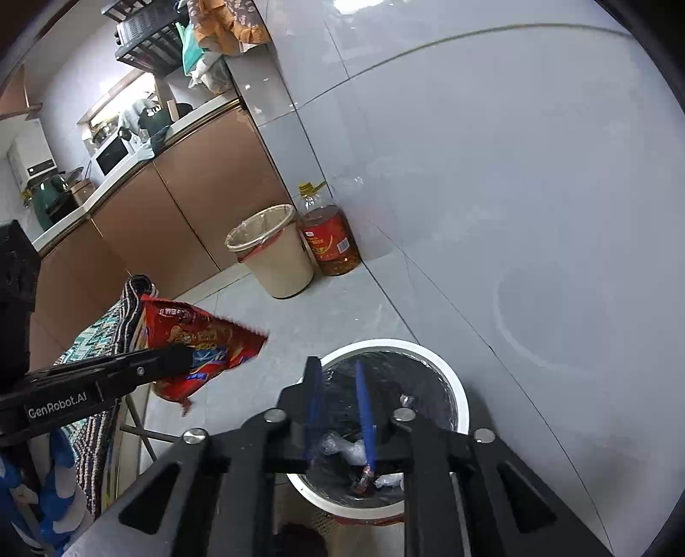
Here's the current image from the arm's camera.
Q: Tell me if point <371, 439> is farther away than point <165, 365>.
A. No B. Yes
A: A
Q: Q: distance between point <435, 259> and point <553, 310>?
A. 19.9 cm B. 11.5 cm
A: A
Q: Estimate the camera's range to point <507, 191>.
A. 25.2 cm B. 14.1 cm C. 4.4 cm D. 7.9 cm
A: B
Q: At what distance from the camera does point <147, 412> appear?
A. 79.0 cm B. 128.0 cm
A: A
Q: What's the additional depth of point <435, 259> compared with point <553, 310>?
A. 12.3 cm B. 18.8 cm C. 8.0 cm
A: B
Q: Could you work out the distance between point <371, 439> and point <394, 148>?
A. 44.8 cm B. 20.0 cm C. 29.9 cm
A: C
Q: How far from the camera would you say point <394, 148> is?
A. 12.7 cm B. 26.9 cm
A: B
